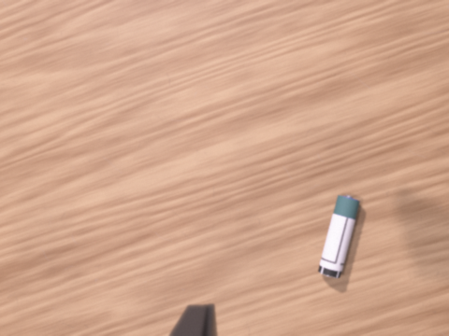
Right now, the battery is 202 mm from the gripper tips.
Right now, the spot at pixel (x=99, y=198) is 269 mm from the gripper tips.
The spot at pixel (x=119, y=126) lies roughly 271 mm from the fingertips.
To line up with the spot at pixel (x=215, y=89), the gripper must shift left.
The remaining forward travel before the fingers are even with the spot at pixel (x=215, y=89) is 242 mm.
